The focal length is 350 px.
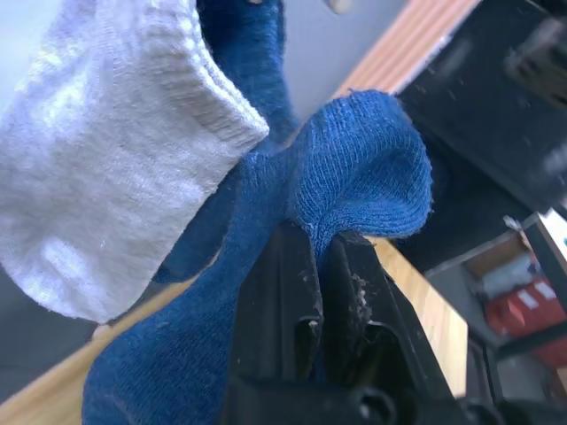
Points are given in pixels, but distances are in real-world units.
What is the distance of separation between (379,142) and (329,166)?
0.050ft

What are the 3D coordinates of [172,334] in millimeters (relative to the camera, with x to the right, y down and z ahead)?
(-31, 34, 96)

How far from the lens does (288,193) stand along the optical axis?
95mm

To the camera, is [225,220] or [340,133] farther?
[225,220]

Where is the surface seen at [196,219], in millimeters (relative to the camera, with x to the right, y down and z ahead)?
(-32, 3, 128)

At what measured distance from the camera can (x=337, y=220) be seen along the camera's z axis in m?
0.089

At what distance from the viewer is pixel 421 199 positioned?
0.322ft

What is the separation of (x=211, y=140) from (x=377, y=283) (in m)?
0.066

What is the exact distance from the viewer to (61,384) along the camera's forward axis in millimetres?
181

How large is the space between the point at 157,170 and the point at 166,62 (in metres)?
0.038

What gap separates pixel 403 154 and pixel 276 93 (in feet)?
0.177

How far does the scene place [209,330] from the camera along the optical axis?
95 millimetres

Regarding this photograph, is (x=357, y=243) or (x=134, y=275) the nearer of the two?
(x=357, y=243)

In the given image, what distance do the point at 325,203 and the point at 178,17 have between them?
2.14 inches

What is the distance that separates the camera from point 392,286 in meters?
0.072

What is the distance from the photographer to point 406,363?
57 millimetres

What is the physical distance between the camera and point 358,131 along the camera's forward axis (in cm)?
8.9

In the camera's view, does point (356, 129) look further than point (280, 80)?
No

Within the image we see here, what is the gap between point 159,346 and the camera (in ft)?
0.313

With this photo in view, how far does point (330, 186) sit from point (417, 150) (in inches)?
1.10

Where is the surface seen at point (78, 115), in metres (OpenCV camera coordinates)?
(-0.065, -0.030, 0.109)
